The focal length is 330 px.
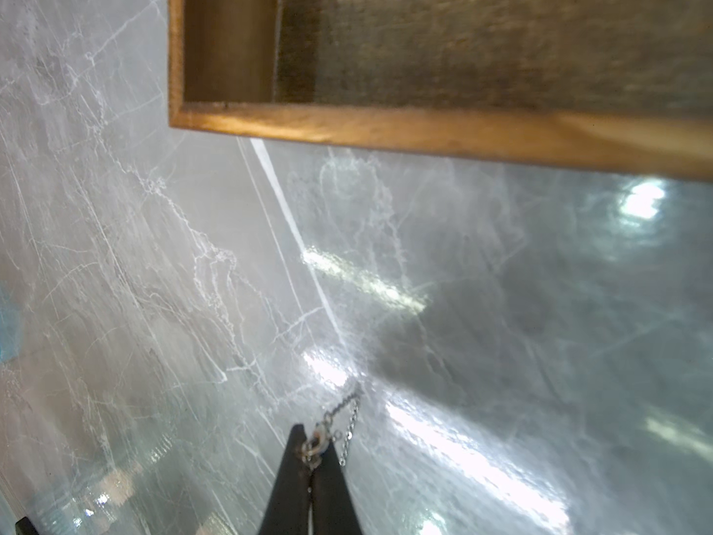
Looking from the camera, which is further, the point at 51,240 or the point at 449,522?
the point at 51,240

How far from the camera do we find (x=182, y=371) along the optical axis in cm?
16.1

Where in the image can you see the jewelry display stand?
(410, 131)

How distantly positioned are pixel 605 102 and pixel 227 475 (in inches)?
7.62

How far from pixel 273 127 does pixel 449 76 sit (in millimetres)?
48

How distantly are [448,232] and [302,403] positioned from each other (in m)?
0.08

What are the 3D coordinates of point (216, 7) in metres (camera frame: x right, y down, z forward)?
(-0.037, -0.064, 0.080)

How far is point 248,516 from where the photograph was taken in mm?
160

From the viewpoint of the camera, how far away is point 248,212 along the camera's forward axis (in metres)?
0.12

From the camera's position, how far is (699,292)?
80 mm

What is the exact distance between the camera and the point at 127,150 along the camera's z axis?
14.7 centimetres

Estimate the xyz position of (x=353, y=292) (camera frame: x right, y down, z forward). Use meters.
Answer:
(-0.002, 0.007, 0.113)

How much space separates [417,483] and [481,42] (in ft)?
0.40

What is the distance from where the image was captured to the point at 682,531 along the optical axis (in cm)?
9.1

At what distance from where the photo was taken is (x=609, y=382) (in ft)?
0.29

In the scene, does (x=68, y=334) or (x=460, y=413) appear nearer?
(x=460, y=413)

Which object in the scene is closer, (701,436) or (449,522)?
(701,436)

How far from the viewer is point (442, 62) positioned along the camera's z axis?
8.6cm
